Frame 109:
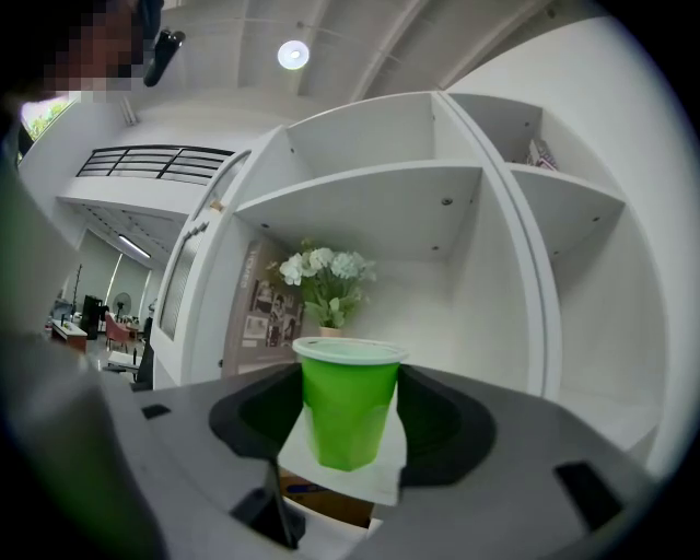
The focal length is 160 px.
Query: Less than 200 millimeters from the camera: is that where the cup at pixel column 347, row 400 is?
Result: yep
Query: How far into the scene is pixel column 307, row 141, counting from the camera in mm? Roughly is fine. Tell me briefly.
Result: Roughly 392 millimeters from the viewpoint.
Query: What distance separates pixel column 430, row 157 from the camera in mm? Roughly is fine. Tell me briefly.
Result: Close to 387 millimeters.
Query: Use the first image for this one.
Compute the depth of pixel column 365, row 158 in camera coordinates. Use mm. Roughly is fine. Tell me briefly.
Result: 434 millimeters, roughly.
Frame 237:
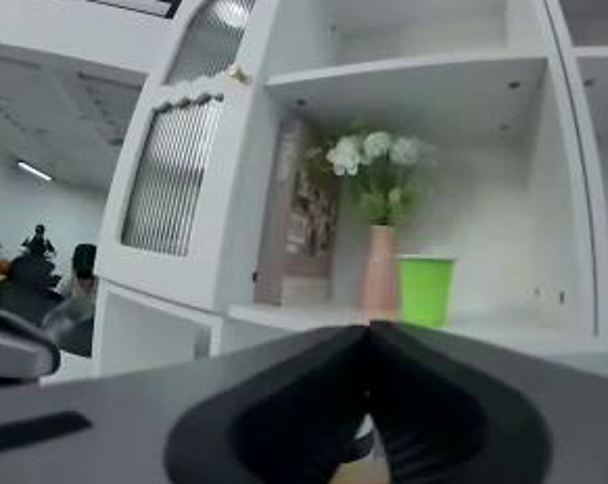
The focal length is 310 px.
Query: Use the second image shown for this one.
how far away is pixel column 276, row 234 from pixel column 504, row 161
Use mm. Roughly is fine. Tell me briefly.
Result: Looks like 407 millimeters.
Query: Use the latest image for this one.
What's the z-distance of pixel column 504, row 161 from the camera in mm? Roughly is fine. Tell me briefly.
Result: Around 468 millimeters.
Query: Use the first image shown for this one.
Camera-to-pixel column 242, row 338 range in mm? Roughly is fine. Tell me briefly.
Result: I'd estimate 242 millimeters.
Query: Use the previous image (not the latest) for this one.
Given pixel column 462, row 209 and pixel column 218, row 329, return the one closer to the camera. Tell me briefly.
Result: The nearer one is pixel column 462, row 209.
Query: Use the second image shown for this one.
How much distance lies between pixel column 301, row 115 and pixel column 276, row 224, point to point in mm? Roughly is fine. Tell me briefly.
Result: That's roughly 192 millimeters.
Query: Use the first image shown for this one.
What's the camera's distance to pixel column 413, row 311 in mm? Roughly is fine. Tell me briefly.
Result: Depth: 336 millimeters.
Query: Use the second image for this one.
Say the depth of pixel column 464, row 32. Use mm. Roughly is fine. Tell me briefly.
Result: Looks like 513 millimeters.
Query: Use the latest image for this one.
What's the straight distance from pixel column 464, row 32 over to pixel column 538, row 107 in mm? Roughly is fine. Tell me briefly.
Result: Around 341 millimeters, point to point.
